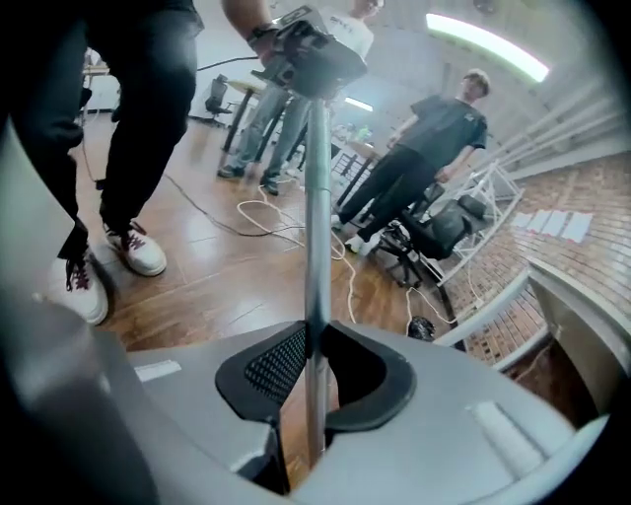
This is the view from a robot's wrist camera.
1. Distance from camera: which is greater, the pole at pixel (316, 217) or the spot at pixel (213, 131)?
The spot at pixel (213, 131)
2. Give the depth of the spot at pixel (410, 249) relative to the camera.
130.0 cm
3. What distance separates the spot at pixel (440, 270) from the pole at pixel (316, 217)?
274.3 cm
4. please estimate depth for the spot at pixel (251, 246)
60.0 cm
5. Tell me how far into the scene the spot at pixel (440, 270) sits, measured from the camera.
196.5 cm
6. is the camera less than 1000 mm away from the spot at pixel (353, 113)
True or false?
False
